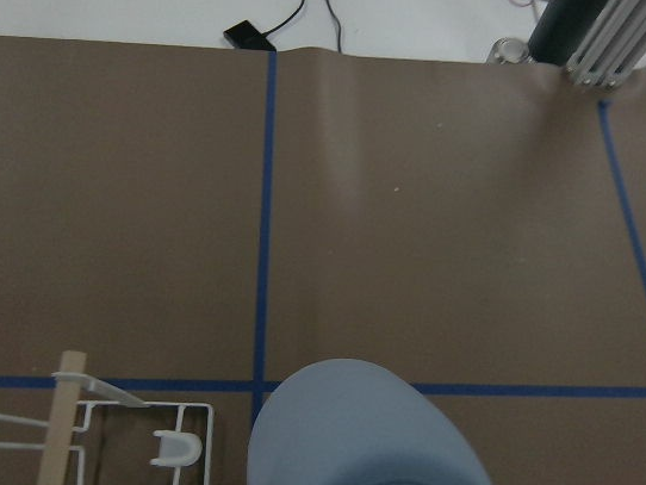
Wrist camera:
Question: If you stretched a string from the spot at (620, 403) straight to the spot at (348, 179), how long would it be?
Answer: About 14.0 inches

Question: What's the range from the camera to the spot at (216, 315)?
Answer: About 21.2 inches

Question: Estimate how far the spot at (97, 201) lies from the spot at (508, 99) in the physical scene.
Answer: About 19.6 inches

